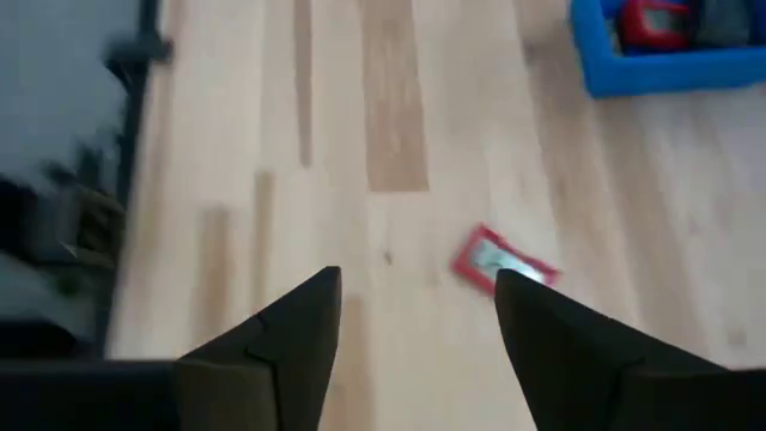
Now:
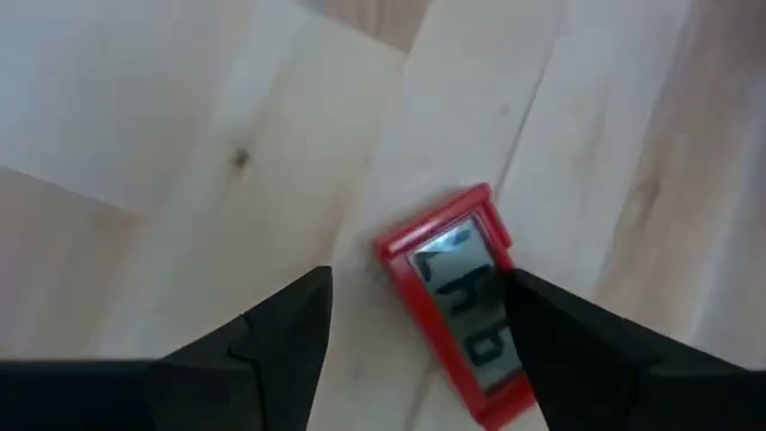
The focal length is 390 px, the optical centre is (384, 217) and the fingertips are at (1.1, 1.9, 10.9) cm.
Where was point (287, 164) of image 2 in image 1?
[405, 250]
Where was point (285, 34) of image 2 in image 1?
[380, 206]
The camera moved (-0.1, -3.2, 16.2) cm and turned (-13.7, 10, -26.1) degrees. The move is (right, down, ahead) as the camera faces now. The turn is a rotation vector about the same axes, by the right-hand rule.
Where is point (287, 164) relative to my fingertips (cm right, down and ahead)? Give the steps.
Match in image 1: (405, 250)
Lens distortion: small
Without the rotation = (405, 250) rotated by (13.7, -10, 26.1) degrees = (343, 150)
Parallax in x = 343 - 287 = 56 px
Pixels from centre = 343 - 384 = -41 px
Depth = (focal length * move right - pixels from centre * move ahead) / parallax = (390 * (-0.1) - (-41) * 16.2) / 56 = (-39 - (-664.2)) / 56 = 625.2 / 56 = 11.2 cm
Right of the camera = (x - centre x) * depth / focal length = (287 - 384) * 11.2 / 390 = -2.8 cm
Down from the camera = (y - centre y) * depth / focal length = (164 - 217) * 11.2 / 390 = -1.5 cm
From the fingertips = (right, down, depth) - fingertips = (-2.8, -1.5, 11.2) - (1.1, 1.9, 10.9) = (-3.9, -3.4, 0.3) cm
Would closing now pinch that exact spot? no
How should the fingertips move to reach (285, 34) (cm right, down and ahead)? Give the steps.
Match in image 1: (380, 206)
Lens distortion: small
Without the rotation = (380, 206) rotated by (13.7, -10, 26.1) degrees = (339, 96)
Parallax in y = 96 - 34 = 62 px
Pixels from centre = 96 - 217 = -121 px
Depth = (focal length * move down - pixels from centre * move ahead) / parallax = (390 * (-3.2) - (-121) * 16.2) / 62 = (-1248 - (-1960.2)) / 62 = 712.2 / 62 = 11.5 cm
Right of the camera = (x - centre x) * depth / focal length = (285 - 384) * 11.5 / 390 = -2.9 cm
Down from the camera = (y - centre y) * depth / focal length = (34 - 217) * 11.5 / 390 = -5.4 cm
From the fingertips = (right, down, depth) - fingertips = (-2.9, -5.4, 11.5) - (1.1, 1.9, 10.9) = (-4.0, -7.3, 0.6) cm
Would closing now pinch that exact spot? no
